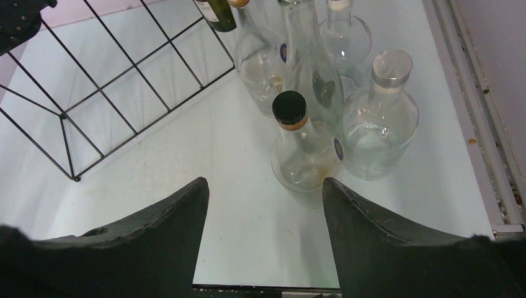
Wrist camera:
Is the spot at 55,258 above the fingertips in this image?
no
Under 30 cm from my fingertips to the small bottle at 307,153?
yes
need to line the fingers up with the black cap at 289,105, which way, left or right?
right
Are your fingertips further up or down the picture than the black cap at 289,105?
down
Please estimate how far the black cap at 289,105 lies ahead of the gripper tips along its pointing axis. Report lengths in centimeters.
approx. 8.5 cm
